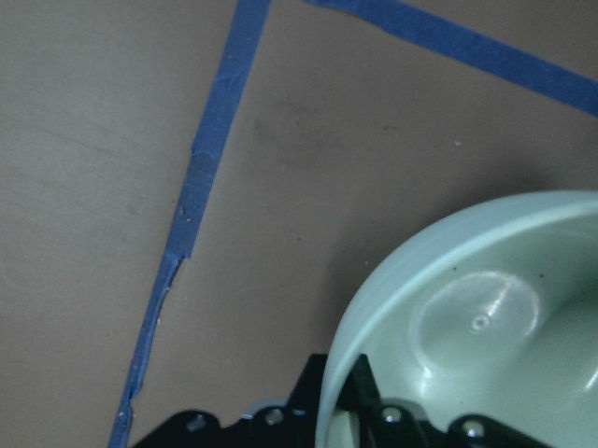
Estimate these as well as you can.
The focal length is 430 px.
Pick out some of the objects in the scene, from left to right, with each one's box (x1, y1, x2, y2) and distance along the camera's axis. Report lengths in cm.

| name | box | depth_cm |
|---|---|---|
| blue tape | [108, 0, 270, 448] | 13.9 |
| blue tape | [306, 0, 598, 117] | 14.0 |

